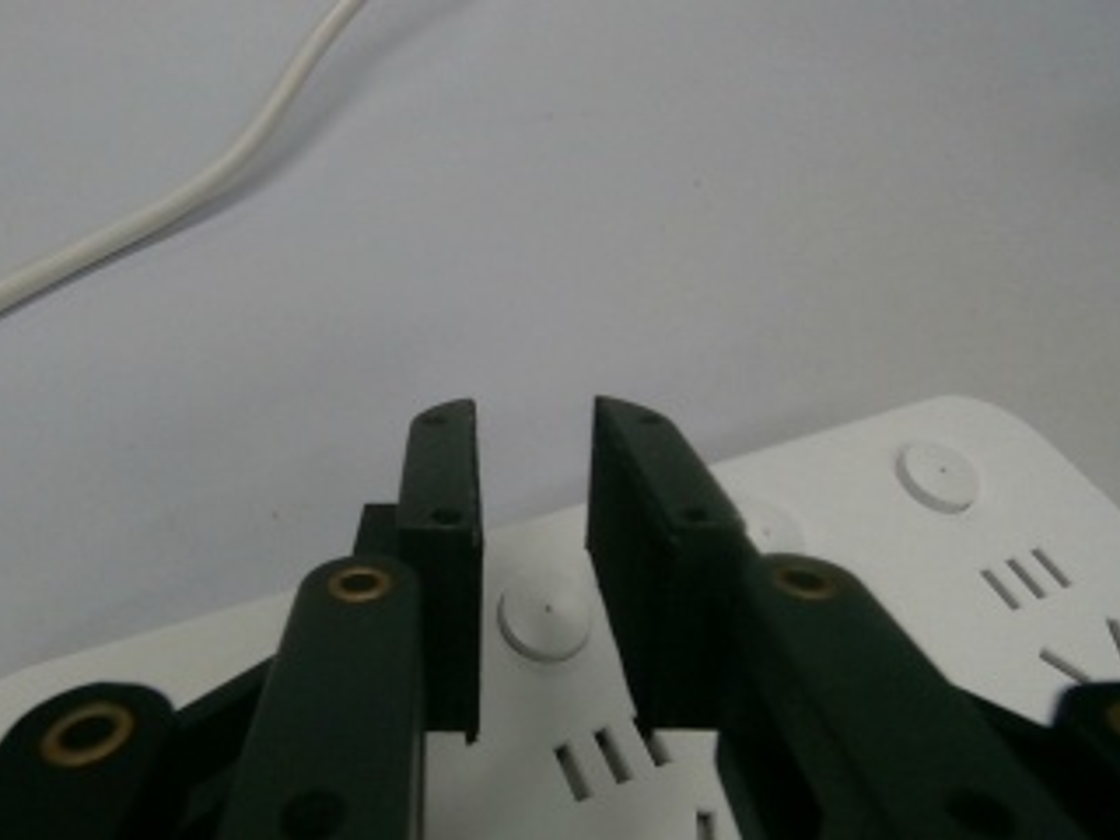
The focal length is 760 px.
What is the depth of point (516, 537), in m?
0.127
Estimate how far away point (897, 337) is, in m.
0.214
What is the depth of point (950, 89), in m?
0.314
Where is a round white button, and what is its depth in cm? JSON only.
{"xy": [936, 470], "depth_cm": 14.2}
